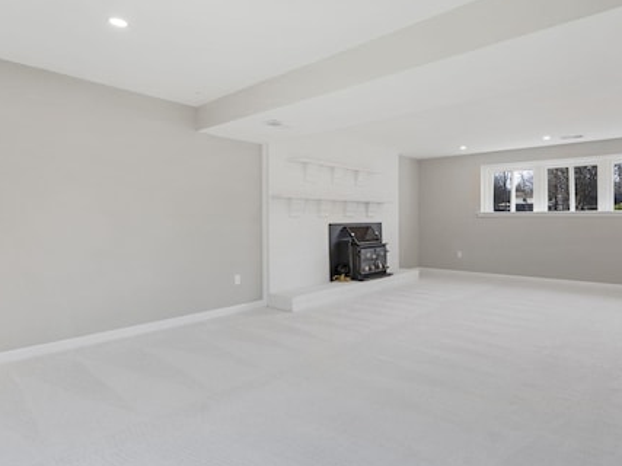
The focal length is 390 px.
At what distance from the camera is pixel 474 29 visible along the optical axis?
2.17 meters

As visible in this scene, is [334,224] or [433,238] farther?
[433,238]

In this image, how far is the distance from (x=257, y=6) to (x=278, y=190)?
2.96m

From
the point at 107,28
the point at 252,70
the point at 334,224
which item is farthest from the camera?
the point at 334,224

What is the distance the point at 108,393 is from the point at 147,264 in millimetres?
1739

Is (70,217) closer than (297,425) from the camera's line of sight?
No

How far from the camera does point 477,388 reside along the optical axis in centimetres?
243

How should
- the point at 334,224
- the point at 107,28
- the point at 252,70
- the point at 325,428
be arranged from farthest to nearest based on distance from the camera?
the point at 334,224 → the point at 252,70 → the point at 107,28 → the point at 325,428

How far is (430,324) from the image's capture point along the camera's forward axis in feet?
13.0

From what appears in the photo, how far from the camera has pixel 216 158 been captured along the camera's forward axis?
4758 mm

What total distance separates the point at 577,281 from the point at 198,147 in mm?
5937

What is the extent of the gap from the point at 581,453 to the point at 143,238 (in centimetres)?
398

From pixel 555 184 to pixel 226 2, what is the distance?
6.14m

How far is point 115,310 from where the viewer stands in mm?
4082

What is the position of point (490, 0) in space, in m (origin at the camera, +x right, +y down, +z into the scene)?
(1.04, -1.34, 2.09)

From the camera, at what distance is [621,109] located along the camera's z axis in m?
3.93

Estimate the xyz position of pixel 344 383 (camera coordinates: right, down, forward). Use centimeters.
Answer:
(24, 100, 263)

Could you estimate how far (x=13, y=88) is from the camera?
3.52 meters

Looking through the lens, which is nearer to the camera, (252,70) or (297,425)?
(297,425)

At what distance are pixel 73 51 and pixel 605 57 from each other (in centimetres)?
372

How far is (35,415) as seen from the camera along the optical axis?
8.18ft

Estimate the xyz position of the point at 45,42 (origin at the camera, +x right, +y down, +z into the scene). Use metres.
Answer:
(-1.85, -1.36, 3.08)

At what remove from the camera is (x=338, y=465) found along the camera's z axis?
5.80ft
